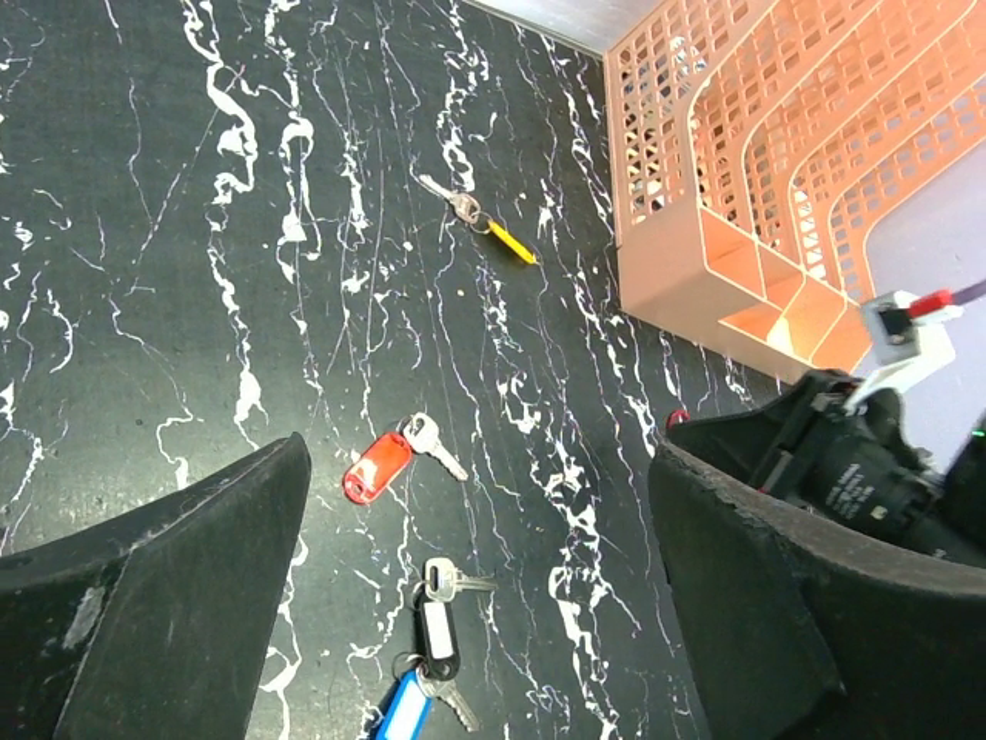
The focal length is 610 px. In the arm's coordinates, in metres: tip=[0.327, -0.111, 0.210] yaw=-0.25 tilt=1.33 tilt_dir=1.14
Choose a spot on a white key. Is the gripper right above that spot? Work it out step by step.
White key: pixel (439, 689)
Spot straight below the gripper: (238, 536)
Error right in the image ≈ 0.117 m
Error up in the image ≈ -0.071 m
Image right, in the arm's axes = (cos(yaw), sin(yaw)) = (cos(-0.25), sin(-0.25)) = (0.969, -0.247)
Image up, in the arm's axes = (-sin(yaw), cos(yaw)) = (0.247, 0.969)
Move = error right × image right + error up × image up = 0.117 × (0.969, -0.247) + (-0.071) × (0.247, 0.969) = (0.096, -0.098) m
Goal = tip + move = (0.327, -0.111) + (0.096, -0.098) = (0.423, -0.209) m
Distance to move = √(0.096² + (-0.098)²) = 0.137 m
Lined up (within 0.02 m)? 0.137 ≥ 0.02, so no
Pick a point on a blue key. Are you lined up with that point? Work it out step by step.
Blue key: pixel (405, 717)
Spot straight below the gripper: (238, 536)
Error right in the image ≈ 0.095 m
Error up in the image ≈ -0.083 m
Image right, in the arm's axes = (cos(yaw), sin(yaw)) = (cos(-0.25), sin(-0.25)) = (0.969, -0.247)
Image up, in the arm's axes = (-sin(yaw), cos(yaw)) = (0.247, 0.969)
Move = error right × image right + error up × image up = 0.095 × (0.969, -0.247) + (-0.083) × (0.247, 0.969) = (0.072, -0.104) m
Goal = tip + move = (0.327, -0.111) + (0.072, -0.104) = (0.399, -0.215) m
Distance to move = √(0.072² + (-0.104)²) = 0.126 m
Lined up (within 0.02 m)? 0.126 ≥ 0.02, so no
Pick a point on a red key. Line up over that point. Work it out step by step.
Red key: pixel (389, 455)
Spot straight below the gripper: (238, 536)
Error right in the image ≈ 0.076 m
Error up in the image ≈ 0.053 m
Image right, in the arm's axes = (cos(yaw), sin(yaw)) = (cos(-0.25), sin(-0.25)) = (0.969, -0.247)
Image up, in the arm's axes = (-sin(yaw), cos(yaw)) = (0.247, 0.969)
Move = error right × image right + error up × image up = 0.076 × (0.969, -0.247) + 0.053 × (0.247, 0.969) = (0.087, 0.033) m
Goal = tip + move = (0.327, -0.111) + (0.087, 0.033) = (0.414, -0.078) m
Distance to move = √(0.087² + 0.033²) = 0.093 m
Lined up before the move (within 0.02 m)? 0.093 ≥ 0.02, so no
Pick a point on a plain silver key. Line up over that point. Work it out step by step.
Plain silver key: pixel (419, 430)
Spot straight below the gripper: (238, 536)
Error right in the image ≈ 0.097 m
Error up in the image ≈ 0.072 m
Image right, in the arm's axes = (cos(yaw), sin(yaw)) = (cos(-0.25), sin(-0.25)) = (0.969, -0.247)
Image up, in the arm's axes = (-sin(yaw), cos(yaw)) = (0.247, 0.969)
Move = error right × image right + error up × image up = 0.097 × (0.969, -0.247) + 0.072 × (0.247, 0.969) = (0.112, 0.046) m
Goal = tip + move = (0.327, -0.111) + (0.112, 0.046) = (0.439, -0.065) m
Distance to move = √(0.112² + 0.046²) = 0.121 m
Lined up before the move (within 0.02 m)? 0.121 ≥ 0.02, so no
